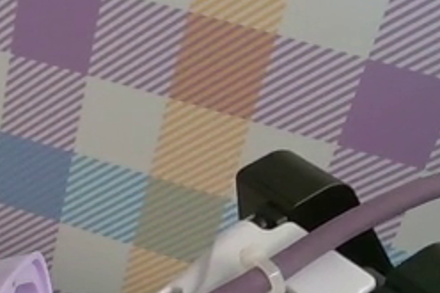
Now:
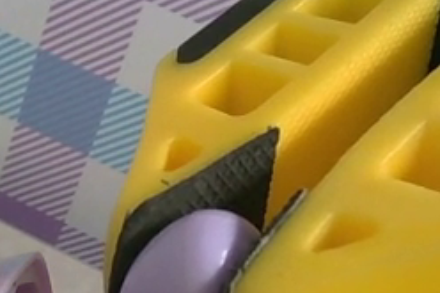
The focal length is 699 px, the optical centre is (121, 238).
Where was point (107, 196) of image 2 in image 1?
[82, 256]
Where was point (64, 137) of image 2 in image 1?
[36, 208]
